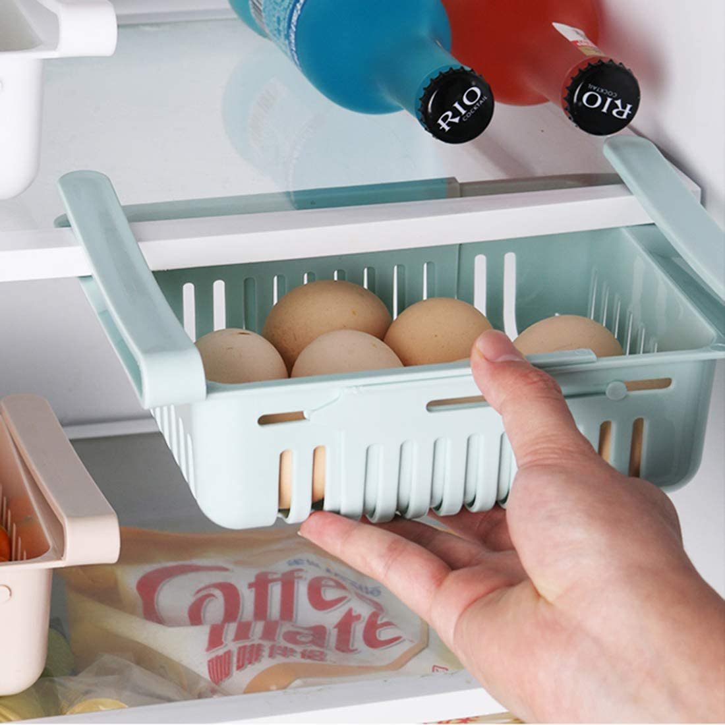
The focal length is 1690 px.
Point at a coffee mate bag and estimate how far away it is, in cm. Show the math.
Position in the image: (244, 613)
Endpoints: (66, 593), (458, 662)
Apparent size = sqrt((458 - 66)**2 + (662 - 593)**2) = 398 px
Actual size ~ 20.1 cm
Distance = focal length * actual size / apparent size = 1690 * 20.1 / 398 = 85.3 cm
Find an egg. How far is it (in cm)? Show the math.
Position in the image: (323, 314)
Endpoints: (261, 331), (382, 303)
Apparent size = sqrt((382 - 261)**2 + (331 - 303)**2) = 124 px
Actual size ~ 5.5 cm
Distance = focal length * actual size / apparent size = 1690 * 5.5 / 124 = 75.0 cm
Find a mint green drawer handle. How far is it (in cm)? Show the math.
Position in the image: (130, 297)
Endpoints: (73, 173), (180, 401)
Apparent size = sqrt((180 - 73)**2 + (401 - 173)**2) = 252 px
Actual size ~ 9.7 cm
Distance = focal length * actual size / apparent size = 1690 * 9.7 / 252 = 65.1 cm
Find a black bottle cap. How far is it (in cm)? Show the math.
Position in the image: (456, 106)
Endpoints: (432, 132), (481, 78)
Apparent size = sqrt((481 - 432)**2 + (132 - 78)**2) = 73 px
Actual size ~ 3.1 cm
Distance = focal length * actual size / apparent size = 1690 * 3.1 / 73 = 71.8 cm
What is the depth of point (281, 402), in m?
0.644
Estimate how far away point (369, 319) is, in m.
0.759
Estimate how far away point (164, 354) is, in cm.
61.5
